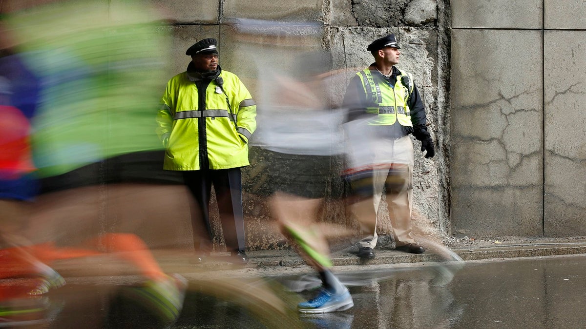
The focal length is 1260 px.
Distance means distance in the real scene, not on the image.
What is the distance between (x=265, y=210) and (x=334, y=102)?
126cm

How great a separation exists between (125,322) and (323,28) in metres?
5.75

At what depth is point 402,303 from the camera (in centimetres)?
802

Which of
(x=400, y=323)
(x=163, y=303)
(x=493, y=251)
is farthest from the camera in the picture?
(x=493, y=251)

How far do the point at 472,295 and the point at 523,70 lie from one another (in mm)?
5226

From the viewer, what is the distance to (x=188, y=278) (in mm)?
9750

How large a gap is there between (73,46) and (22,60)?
1.69 ft

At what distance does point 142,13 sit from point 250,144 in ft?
5.69

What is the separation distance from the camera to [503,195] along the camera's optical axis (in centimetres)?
1315

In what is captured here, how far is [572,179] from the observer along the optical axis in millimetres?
13391

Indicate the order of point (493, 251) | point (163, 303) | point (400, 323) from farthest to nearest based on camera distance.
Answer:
1. point (493, 251)
2. point (163, 303)
3. point (400, 323)

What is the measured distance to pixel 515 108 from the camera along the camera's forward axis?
13.1 meters

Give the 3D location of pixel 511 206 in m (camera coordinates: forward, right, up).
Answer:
(13.19, 2.29, -0.44)

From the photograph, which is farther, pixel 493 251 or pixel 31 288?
pixel 493 251

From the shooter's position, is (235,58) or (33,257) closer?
(33,257)

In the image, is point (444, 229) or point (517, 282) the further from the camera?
point (444, 229)

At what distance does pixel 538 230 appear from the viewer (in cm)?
1323

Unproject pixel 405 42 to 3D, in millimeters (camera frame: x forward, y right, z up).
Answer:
(12812, 1145, 1242)

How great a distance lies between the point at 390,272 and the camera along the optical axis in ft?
33.6

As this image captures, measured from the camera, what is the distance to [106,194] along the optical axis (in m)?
11.9

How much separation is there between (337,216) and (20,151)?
5.22 metres

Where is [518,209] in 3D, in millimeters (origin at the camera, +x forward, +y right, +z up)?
(13211, 2364, -471)

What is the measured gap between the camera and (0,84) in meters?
7.67
